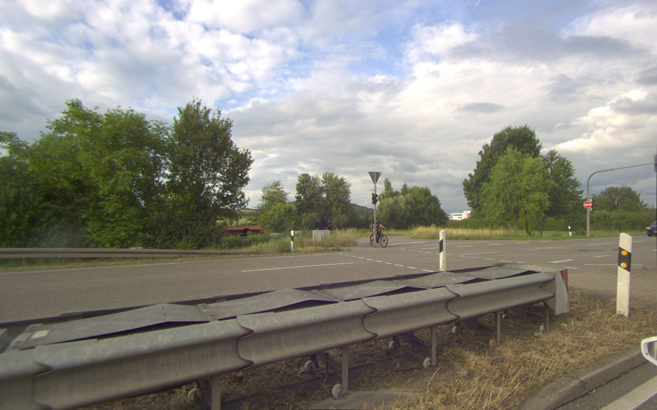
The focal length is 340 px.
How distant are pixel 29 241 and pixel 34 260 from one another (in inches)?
120

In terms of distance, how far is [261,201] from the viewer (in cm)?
7048

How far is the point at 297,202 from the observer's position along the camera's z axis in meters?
79.9

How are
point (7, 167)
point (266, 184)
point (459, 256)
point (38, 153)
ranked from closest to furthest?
point (459, 256) → point (7, 167) → point (38, 153) → point (266, 184)

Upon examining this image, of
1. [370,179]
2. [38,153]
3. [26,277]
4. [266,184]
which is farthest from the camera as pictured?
[266,184]

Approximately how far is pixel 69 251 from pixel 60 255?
1.04ft

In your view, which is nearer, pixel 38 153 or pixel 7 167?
pixel 7 167

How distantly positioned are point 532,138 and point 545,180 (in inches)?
308

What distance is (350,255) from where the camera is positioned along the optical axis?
531 inches

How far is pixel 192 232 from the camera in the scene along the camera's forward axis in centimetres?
1653

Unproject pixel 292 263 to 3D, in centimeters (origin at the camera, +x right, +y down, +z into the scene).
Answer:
(-127, 177, 1103)

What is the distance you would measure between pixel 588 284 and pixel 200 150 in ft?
49.8

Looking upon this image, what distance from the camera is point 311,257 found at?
43.0 feet

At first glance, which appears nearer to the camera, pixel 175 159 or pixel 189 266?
pixel 189 266

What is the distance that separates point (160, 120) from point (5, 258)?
7.84 meters

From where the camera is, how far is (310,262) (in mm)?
11089

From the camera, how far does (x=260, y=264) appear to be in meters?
10.8

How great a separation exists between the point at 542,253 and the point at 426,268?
715 cm

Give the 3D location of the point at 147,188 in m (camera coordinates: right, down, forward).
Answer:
(-8.72, -0.87, 16.05)

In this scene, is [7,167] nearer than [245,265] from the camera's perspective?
No

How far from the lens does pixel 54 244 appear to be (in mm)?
13937

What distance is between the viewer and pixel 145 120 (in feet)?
45.7

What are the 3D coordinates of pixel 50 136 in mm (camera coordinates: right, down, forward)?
(-11929, -2889, 14316)
